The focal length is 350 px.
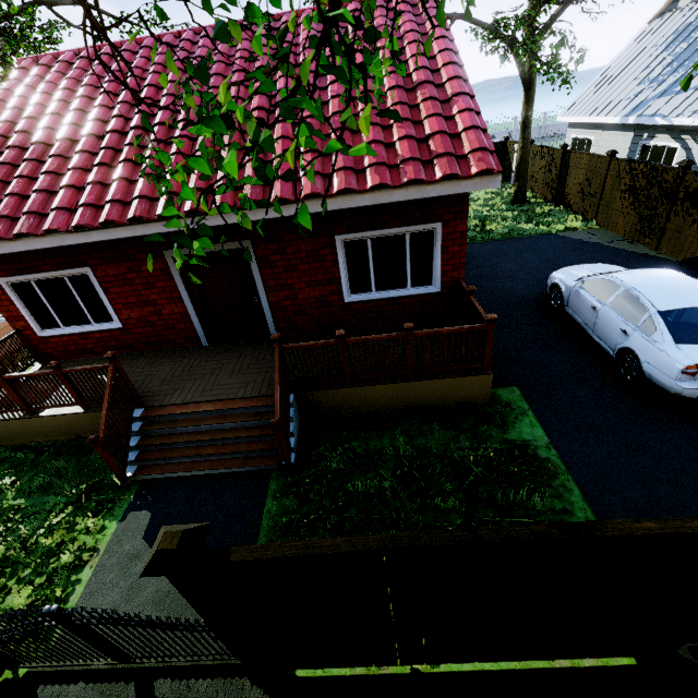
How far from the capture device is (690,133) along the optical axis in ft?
37.2

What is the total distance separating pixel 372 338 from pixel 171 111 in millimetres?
6349

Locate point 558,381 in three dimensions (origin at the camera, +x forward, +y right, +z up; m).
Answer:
(6.70, 4.03, -0.62)

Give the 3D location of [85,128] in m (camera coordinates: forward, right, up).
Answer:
(7.15, -5.40, 4.53)

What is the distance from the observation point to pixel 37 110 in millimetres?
7676

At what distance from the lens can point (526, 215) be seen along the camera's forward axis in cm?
1536

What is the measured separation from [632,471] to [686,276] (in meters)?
4.12

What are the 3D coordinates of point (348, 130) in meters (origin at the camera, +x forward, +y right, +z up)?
(6.25, -0.01, 3.92)

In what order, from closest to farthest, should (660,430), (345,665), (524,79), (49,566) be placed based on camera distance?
(345,665) → (49,566) → (660,430) → (524,79)

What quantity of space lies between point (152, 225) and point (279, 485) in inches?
192

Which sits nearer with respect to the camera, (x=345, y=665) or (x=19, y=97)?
(x=345, y=665)

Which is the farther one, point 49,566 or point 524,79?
point 524,79

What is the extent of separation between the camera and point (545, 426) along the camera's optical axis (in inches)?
231

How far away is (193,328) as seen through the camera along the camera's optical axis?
784 centimetres

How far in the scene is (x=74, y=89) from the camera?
7.97m

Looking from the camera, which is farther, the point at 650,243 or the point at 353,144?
the point at 650,243

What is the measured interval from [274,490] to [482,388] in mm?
3929

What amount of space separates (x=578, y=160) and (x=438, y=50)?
10710mm

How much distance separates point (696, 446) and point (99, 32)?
792cm

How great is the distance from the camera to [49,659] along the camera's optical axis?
4105 millimetres

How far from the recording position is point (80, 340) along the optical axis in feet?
26.3

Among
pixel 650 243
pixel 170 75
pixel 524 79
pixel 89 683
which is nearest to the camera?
pixel 89 683

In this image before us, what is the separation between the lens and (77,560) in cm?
502
